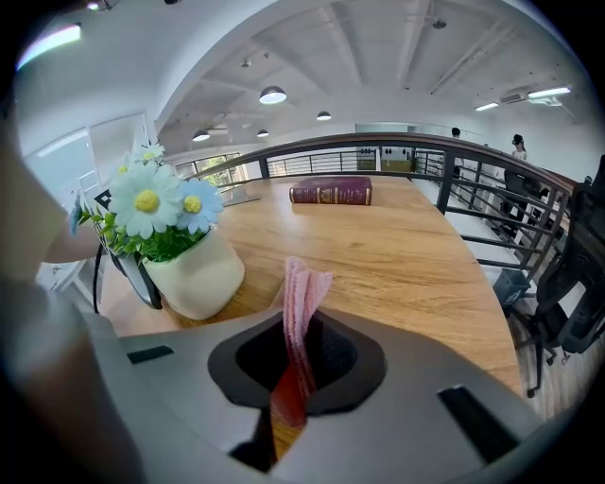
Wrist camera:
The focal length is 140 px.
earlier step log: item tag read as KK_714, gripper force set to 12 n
If I'm looking through this camera, how far away is the spot at 375,210? Answer in inches.
Answer: 12.0 inches.
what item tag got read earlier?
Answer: KK_714
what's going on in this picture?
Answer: a gripper is holding a strip of pink and red cloth-like material over a wooden table, with a pot of fake-looking flowers and a thick maroon book on it, in a bright open office.
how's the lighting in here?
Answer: bright and mostly even
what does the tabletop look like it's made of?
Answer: it looks like wood, or something with a wood-grain finish.
Between the book seen at 329,192 and the spot at 220,314, which is at greater depth?
Answer: The book seen at 329,192.
